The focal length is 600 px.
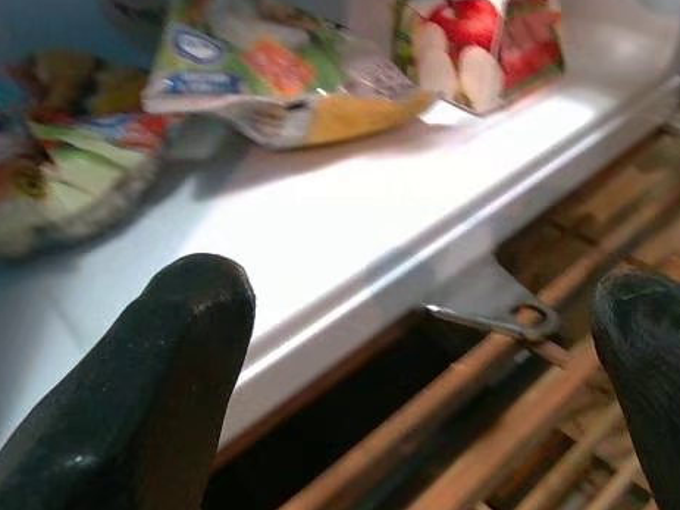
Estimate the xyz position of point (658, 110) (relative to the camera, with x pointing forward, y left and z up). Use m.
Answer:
(0.315, -0.175, 0.079)

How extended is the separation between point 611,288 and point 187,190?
20.6 cm

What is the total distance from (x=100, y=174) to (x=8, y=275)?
5.1 centimetres

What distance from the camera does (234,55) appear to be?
23.7 centimetres

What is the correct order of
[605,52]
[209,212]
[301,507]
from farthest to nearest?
[605,52], [209,212], [301,507]

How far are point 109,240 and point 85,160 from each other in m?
0.033

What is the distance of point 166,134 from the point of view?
250 mm

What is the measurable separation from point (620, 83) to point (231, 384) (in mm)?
291

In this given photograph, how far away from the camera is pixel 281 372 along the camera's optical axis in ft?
0.696

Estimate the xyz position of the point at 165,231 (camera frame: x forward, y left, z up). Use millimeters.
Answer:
(246, 70, 10)

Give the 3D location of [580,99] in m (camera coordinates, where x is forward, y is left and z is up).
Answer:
(0.296, -0.123, 0.080)

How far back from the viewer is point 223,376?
0.092 m

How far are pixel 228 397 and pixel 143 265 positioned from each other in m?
0.148

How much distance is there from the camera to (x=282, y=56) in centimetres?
24.5

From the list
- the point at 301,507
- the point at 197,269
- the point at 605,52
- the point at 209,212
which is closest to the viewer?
the point at 197,269

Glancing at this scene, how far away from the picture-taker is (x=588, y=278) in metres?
0.260

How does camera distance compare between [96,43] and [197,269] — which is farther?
[96,43]

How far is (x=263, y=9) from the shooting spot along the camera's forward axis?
0.266 meters

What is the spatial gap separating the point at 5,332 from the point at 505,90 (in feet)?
0.781

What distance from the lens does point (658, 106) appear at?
1.029 ft

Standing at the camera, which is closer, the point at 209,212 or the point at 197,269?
the point at 197,269

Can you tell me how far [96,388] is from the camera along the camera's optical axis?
0.213ft

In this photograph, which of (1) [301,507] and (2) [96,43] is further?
(2) [96,43]
